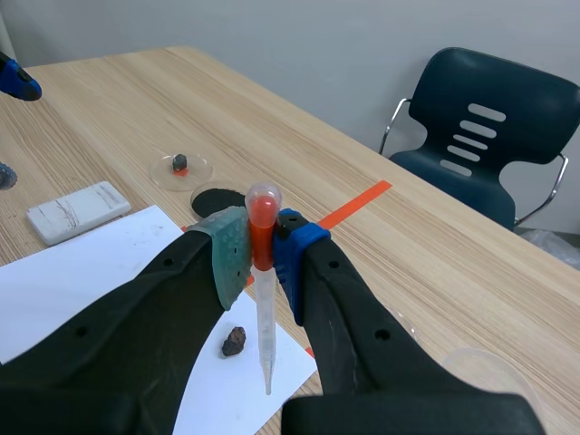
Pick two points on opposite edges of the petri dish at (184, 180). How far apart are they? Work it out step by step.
Actual size ~ 9.1 cm
Edges: (149, 172), (212, 172)
Size in the image = 212 - 149 = 63 px
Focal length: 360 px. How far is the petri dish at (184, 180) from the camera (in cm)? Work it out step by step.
Depth = focal length * actual size / size in the image = 360 * 9.1 / 63 = 52.0 cm
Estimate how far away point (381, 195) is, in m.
0.570
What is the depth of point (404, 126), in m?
1.243
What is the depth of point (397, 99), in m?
1.208
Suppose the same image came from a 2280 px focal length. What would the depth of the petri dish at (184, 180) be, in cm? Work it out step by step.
Depth = focal length * actual size / size in the image = 2280 * 9.1 / 63 = 329.3 cm
